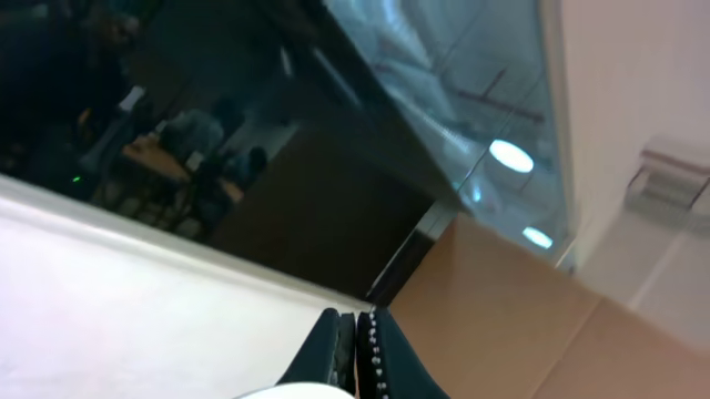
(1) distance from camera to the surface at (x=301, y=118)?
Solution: 66.6 cm
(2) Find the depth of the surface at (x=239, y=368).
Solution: 74.5 cm
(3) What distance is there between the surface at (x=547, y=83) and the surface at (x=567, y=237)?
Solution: 152.5 cm
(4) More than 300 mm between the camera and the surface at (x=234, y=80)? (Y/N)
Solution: Y
